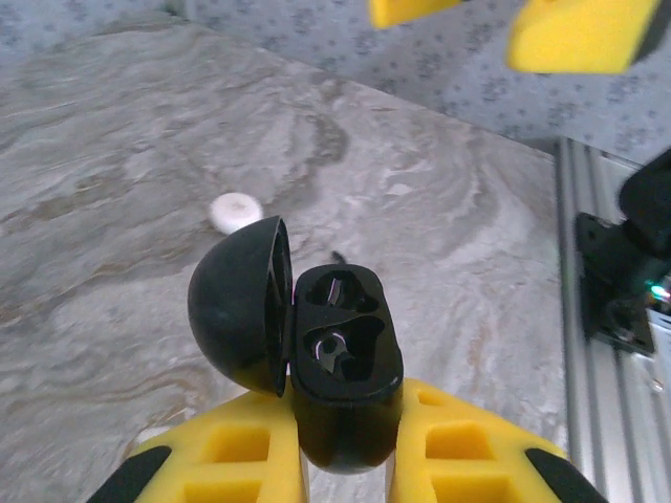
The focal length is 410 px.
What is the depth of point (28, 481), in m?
0.243
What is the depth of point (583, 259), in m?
0.479
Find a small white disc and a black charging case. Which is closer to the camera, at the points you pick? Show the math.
Small white disc: pixel (235, 213), depth ≈ 39.2 cm
Black charging case: pixel (344, 351), depth ≈ 7.9 cm
Compare the depths: 7.9 < 39.2
Closer to the camera: black charging case
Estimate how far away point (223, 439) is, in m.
0.068
